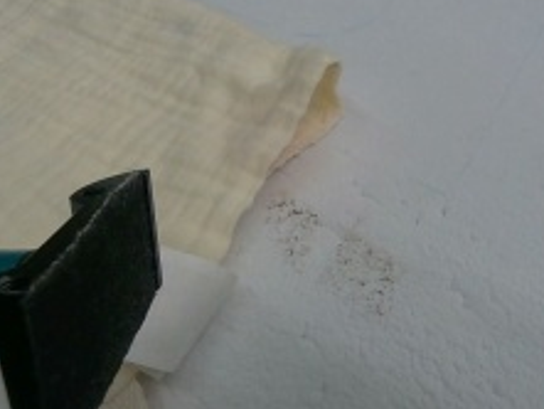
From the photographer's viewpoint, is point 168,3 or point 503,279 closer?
point 503,279

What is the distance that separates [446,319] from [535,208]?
0.183 feet

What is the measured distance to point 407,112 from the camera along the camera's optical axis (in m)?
0.207

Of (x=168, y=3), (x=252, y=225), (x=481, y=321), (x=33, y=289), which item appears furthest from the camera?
(x=168, y=3)

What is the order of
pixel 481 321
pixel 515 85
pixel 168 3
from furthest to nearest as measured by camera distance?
pixel 168 3 → pixel 515 85 → pixel 481 321

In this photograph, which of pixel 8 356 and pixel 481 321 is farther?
pixel 481 321

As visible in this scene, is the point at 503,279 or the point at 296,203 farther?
the point at 296,203

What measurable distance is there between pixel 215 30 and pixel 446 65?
10.1 cm

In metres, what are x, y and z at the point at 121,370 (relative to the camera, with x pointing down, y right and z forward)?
(0.043, -0.039, 0.145)

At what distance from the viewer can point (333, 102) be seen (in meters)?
0.201

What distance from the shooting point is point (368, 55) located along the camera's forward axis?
230 mm

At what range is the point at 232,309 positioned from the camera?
15.7 centimetres

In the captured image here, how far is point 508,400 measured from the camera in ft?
0.450

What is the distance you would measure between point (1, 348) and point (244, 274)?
9.9 centimetres

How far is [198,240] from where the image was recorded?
0.166 m

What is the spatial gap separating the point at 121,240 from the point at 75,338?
2.0 cm

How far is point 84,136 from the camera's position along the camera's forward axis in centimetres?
20.2

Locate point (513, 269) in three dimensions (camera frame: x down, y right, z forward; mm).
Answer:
(20, 75, 161)

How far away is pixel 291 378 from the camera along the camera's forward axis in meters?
0.143

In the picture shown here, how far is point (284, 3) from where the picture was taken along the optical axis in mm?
257

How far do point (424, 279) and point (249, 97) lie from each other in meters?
0.096

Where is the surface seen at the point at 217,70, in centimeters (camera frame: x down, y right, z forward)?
(-5.5, -2.2, 21.9)
